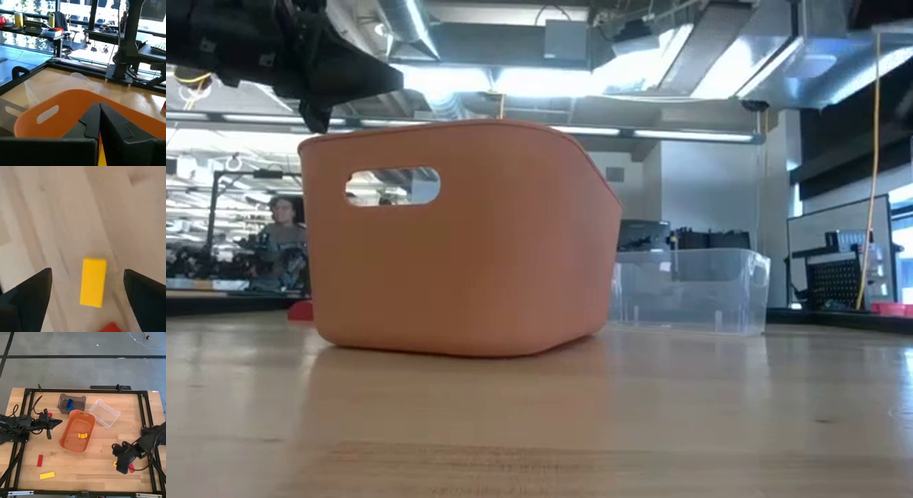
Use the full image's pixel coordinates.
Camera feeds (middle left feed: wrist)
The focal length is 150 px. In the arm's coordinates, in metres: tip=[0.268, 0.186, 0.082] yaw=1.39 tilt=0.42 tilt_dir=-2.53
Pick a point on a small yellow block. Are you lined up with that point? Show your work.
Small yellow block: pixel (93, 281)
Going straight down, the gripper lands at: (103, 257)
Gap right in the image ≈ -0.010 m
Gap up in the image ≈ -0.029 m
Image right, in the arm's axes = (cos(yaw), sin(yaw)) = (cos(1.39), sin(1.39)) = (0.180, 0.984)
Image up, in the arm's axes = (-sin(yaw), cos(yaw)) = (-0.984, 0.180)
Move = gap right × image right + gap up × image up = -0.010 × (0.180, 0.984) + (-0.029) × (-0.984, 0.180) = (0.027, -0.015) m
New position = tip + move = (0.268, 0.186) + (0.027, -0.015) = (0.295, 0.171) m
Length of the move = √(0.027² + (-0.015)²) = 0.031 m
Lined up (within 0.02 m)? 0.031 ≥ 0.02, so no
